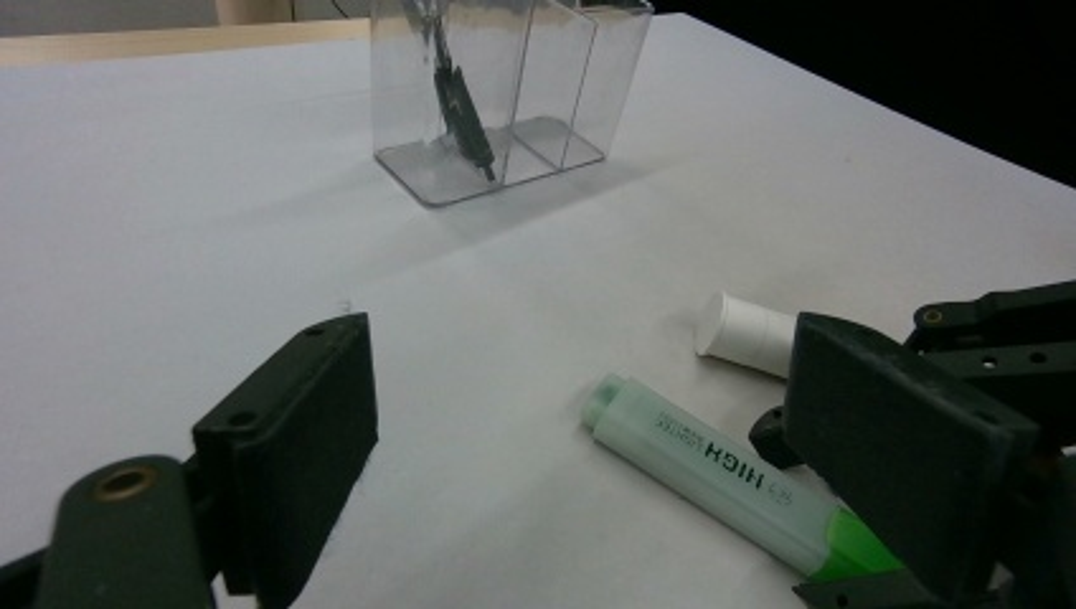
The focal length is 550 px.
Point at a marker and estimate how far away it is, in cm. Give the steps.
Pixel: (782, 513)
Opposite edges: (721, 518), (758, 460)
Size in pixels = √((758 - 721)² + (518 - 460)²) = 69 px
Real size ≈ 2.1 cm
Distance = focal length × real size / size in pixels = 550 × 2.1 / 69 = 16.7 cm
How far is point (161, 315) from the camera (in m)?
0.188
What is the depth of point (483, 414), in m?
0.184
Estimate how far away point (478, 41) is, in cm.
21.8
